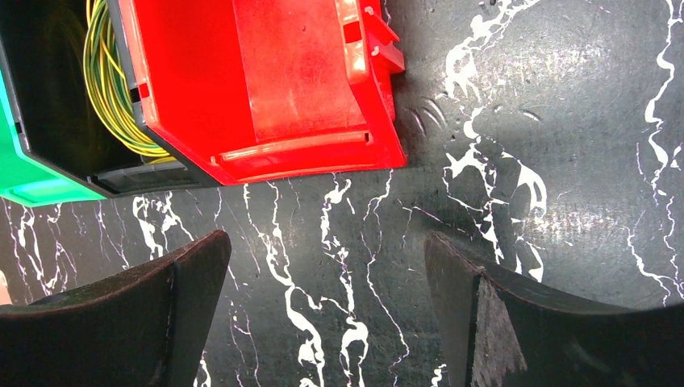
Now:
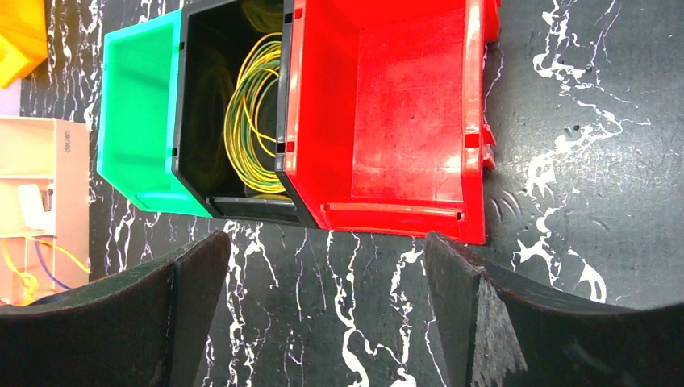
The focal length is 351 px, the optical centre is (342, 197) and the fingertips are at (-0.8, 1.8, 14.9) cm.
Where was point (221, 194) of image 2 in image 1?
[108, 168]
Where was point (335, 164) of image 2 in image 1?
[221, 104]
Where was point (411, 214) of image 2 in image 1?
[317, 147]
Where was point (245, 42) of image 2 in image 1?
out of view
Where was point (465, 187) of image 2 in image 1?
[360, 98]
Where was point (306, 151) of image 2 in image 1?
[168, 94]
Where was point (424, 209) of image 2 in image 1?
[330, 137]
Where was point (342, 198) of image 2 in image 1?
[241, 145]
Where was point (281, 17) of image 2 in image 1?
out of view
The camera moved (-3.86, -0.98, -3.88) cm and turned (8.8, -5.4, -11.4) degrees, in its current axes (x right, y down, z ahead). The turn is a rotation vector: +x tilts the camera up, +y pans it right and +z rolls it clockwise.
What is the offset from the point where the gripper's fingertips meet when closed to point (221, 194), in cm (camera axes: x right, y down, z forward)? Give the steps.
In image 1: (108, 168)
Lens distortion: small
Without the rotation = (108, 168) rotated by (-8.8, 5.4, 11.4) degrees = (159, 182)
Shift in x = 159 - 221 = -62 px
Pixels from centre = 159 - 342 = -183 px
Depth = (focal length * move right - pixels from centre * move ahead) / shift = (351 * (-3.86) - (-183) * (-3.88)) / (-62) = (-1354.86 - 710.04) / (-62) = -2064.9 / (-62) = 33.3 cm
Right of the camera = (x - centre x) * depth / focal length = (221 - 342) * 33.3 / 351 = -11.5 cm
Down from the camera = (y - centre y) * depth / focal length = (194 - 197) * 33.3 / 351 = -0.3 cm
Offset = (right, down, depth) - fingertips = (-11.5, -0.3, 33.3) - (-0.8, 1.8, 14.9) = (-10.7, -2.1, 18.4) cm
If I closed now, would that point be between the fingertips? no
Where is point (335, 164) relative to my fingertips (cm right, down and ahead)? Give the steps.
In image 1: (221, 104)
Lens distortion: small
Without the rotation = (221, 104) rotated by (-8.8, 5.4, 11.4) degrees = (274, 144)
Shift in x = 274 - 335 = -61 px
Pixels from centre = 274 - 342 = -68 px
Depth = (focal length * move right - pixels from centre * move ahead) / shift = (351 * (-3.86) - (-68) * (-3.88)) / (-61) = (-1354.86 - 263.84) / (-61) = -1618.7 / (-61) = 26.5 cm
Right of the camera = (x - centre x) * depth / focal length = (335 - 342) * 26.5 / 351 = -0.5 cm
Down from the camera = (y - centre y) * depth / focal length = (164 - 197) * 26.5 / 351 = -2.5 cm
Offset = (right, down, depth) - fingertips = (-0.5, -2.5, 26.5) - (-0.8, 1.8, 14.9) = (0.3, -4.3, 11.6) cm
If I closed now, would that point be between the fingertips? no
